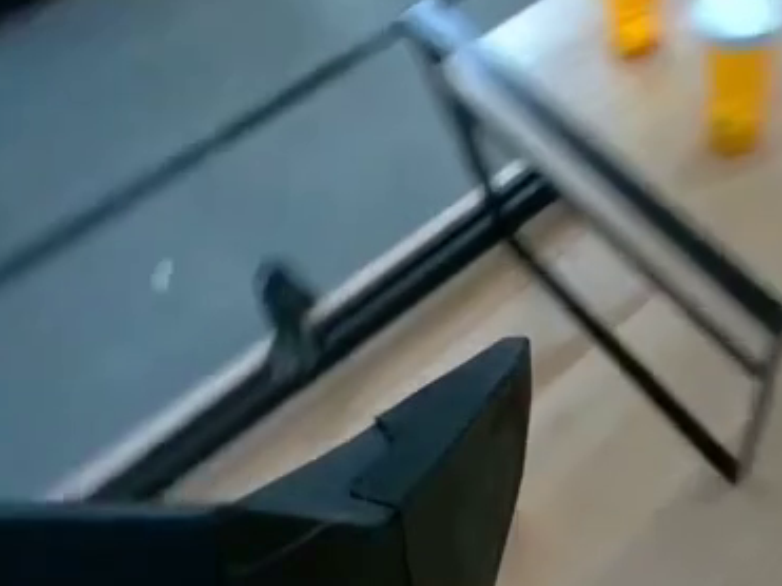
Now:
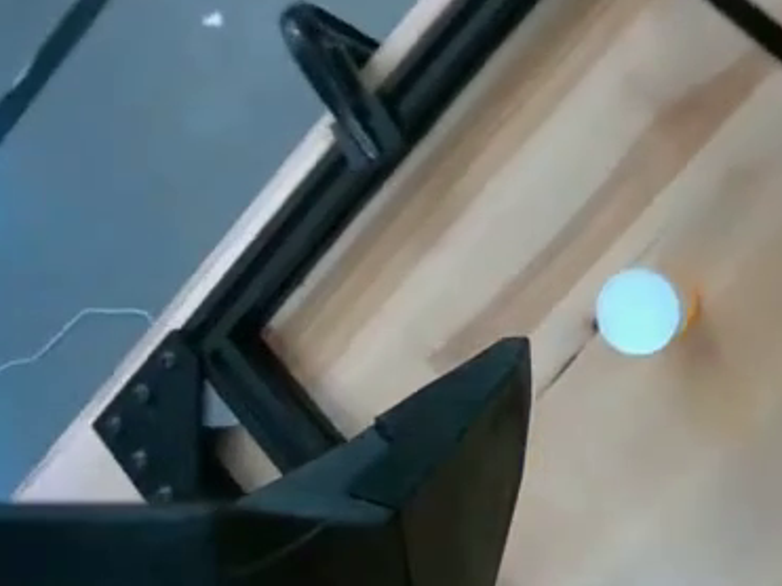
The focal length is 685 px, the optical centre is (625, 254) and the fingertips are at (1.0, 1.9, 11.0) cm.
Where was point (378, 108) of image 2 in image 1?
[307, 340]
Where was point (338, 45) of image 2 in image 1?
[289, 300]
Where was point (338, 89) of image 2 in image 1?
[283, 323]
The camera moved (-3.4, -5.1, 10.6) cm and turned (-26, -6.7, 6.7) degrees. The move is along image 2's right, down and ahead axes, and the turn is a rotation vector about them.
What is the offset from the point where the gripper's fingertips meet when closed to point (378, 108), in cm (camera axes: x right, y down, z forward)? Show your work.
Same point in image 1: (307, 340)
Lens distortion: small
Without the rotation = (307, 340) rotated by (26, 6.7, -6.7) degrees = (385, 57)
Shift in y = 57 - 108 = -51 px
Pixels from centre = 57 - 254 = -197 px
Depth = (focal length * move down - pixels from centre * move ahead) / shift = (685 * (-5.1) - (-197) * 10.6) / (-51) = (-3493.5 - (-2088.2)) / (-51) = -1405.3 / (-51) = 27.6 cm
Right of the camera = (x - centre x) * depth / focal length = (378 - 625) * 27.6 / 685 = -10.0 cm
Down from the camera = (y - centre y) * depth / focal length = (108 - 254) * 27.6 / 685 = -5.9 cm
Offset = (right, down, depth) - fingertips = (-10.0, -5.9, 27.6) - (1.0, 1.9, 11.0) = (-11.0, -7.8, 16.6) cm
Between the fingers? no
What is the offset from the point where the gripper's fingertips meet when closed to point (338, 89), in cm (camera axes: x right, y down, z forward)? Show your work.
Same point in image 1: (283, 323)
Lens distortion: small
Without the rotation = (283, 323) rotated by (26, 6.7, -6.7) degrees = (358, 43)
Shift in y = 43 - 89 = -46 px
Pixels from centre = 43 - 254 = -211 px
Depth = (focal length * move down - pixels from centre * move ahead) / shift = (685 * (-5.1) - (-211) * 10.6) / (-46) = (-3493.5 - (-2236.6)) / (-46) = -1256.9 / (-46) = 27.3 cm
Right of the camera = (x - centre x) * depth / focal length = (338 - 625) * 27.3 / 685 = -11.4 cm
Down from the camera = (y - centre y) * depth / focal length = (89 - 254) * 27.3 / 685 = -6.6 cm
Offset = (right, down, depth) - fingertips = (-11.4, -6.6, 27.3) - (1.0, 1.9, 11.0) = (-12.4, -8.5, 16.3) cm
Between the fingers? no
